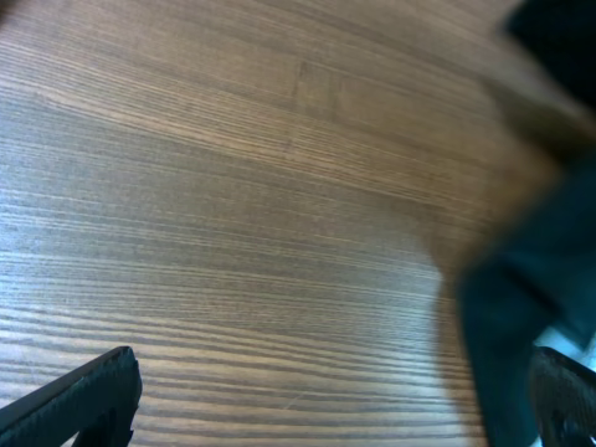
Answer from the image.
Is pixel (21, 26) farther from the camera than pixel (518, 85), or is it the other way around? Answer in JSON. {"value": "pixel (518, 85)"}
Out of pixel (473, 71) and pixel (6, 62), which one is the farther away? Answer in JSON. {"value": "pixel (473, 71)"}
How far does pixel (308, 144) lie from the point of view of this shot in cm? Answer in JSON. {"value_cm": 31.6}
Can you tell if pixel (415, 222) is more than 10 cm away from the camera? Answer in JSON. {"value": true}
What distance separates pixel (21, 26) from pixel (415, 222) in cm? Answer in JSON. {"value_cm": 30.4}
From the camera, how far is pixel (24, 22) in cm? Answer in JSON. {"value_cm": 27.3}
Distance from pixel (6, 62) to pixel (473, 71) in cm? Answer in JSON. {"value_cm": 39.3}
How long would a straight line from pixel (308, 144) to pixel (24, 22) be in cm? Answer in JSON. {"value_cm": 19.8}
